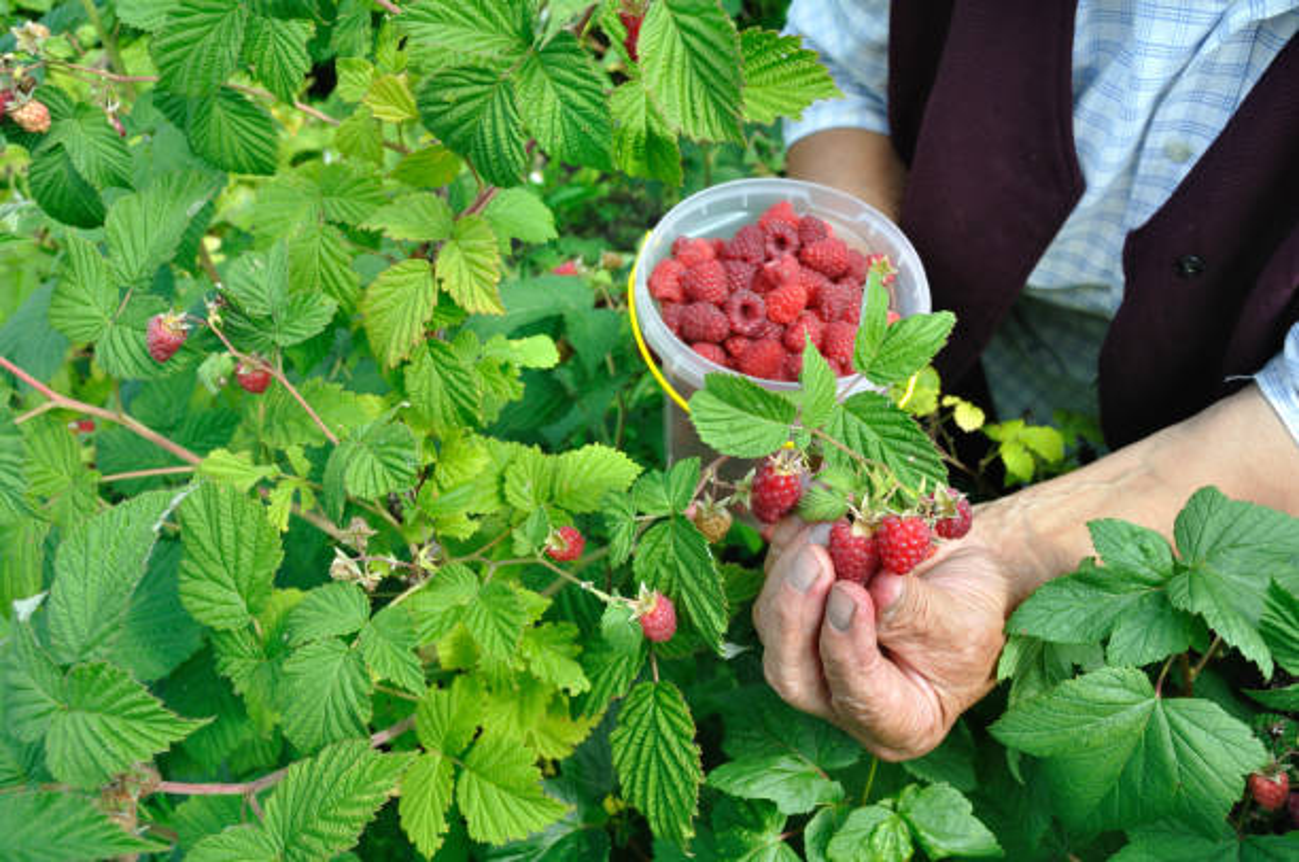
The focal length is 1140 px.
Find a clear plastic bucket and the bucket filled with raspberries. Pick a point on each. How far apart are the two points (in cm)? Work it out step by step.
Clear plastic bucket: at (724, 223), depth ≈ 59.8 cm
Bucket filled with raspberries: at (765, 285), depth ≈ 52.3 cm
Difference across the image ≈ 4.4 cm
Depth difference = 59.8 - 52.3 = 7.5 cm
Straight-line distance = √(difference across the image² + depth difference²) = √(4.4² + 7.5²) = 8.7 cm
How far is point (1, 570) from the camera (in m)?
0.391
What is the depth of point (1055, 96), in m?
0.484
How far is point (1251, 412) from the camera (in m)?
0.462
